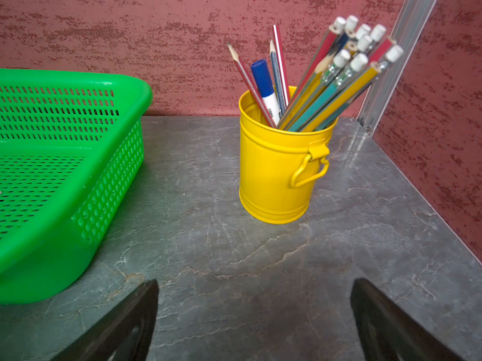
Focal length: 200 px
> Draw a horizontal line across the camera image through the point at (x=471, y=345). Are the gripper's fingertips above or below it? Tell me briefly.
The gripper's fingertips appear above the point at (x=471, y=345) in the camera image.
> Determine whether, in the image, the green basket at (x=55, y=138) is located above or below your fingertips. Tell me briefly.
The green basket at (x=55, y=138) appears above the fingertips in the image.
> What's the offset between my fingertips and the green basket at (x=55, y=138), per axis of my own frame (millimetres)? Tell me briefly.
291 mm left, 2 mm up and 225 mm forward, gripper frame.
